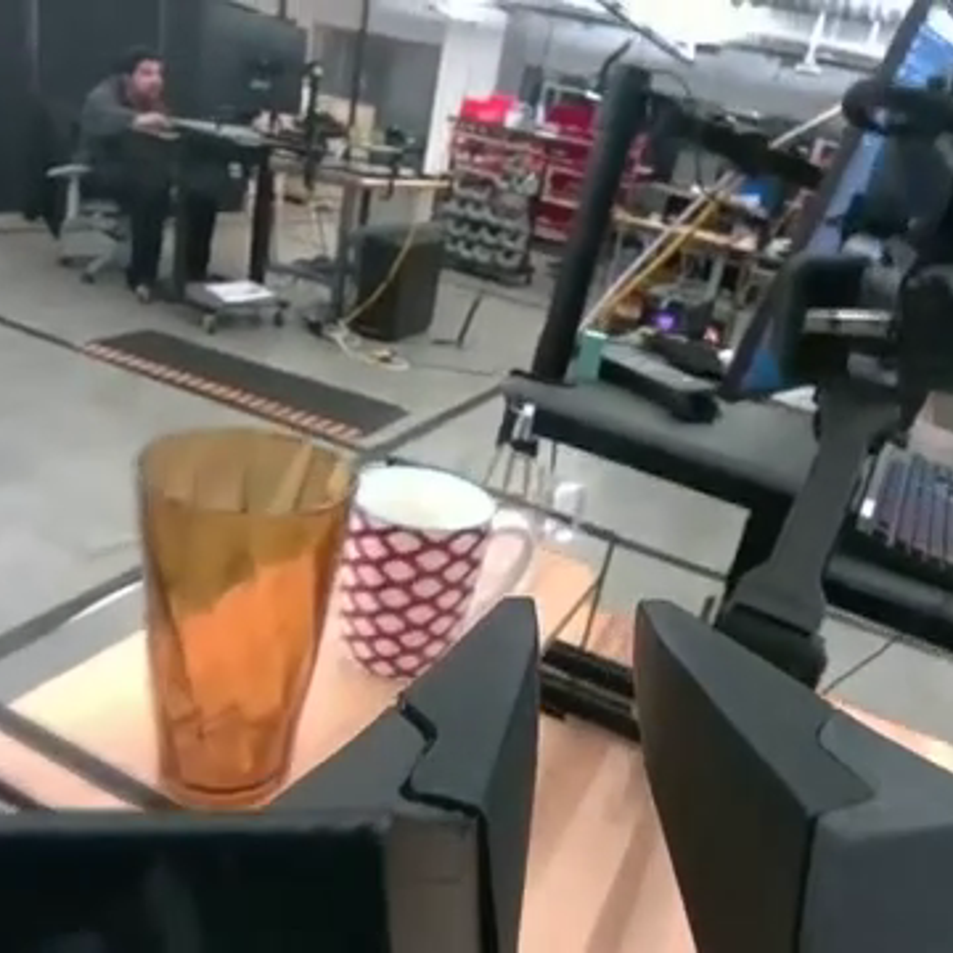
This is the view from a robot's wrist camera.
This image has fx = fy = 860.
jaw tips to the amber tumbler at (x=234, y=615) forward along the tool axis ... 205 mm.
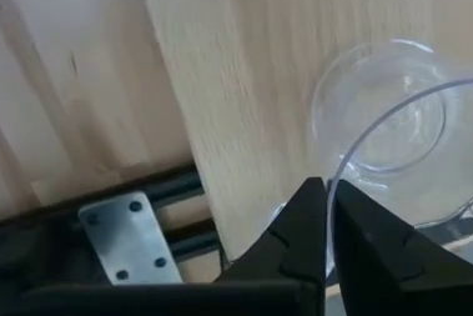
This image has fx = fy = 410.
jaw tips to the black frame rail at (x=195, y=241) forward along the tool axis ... 183 mm.
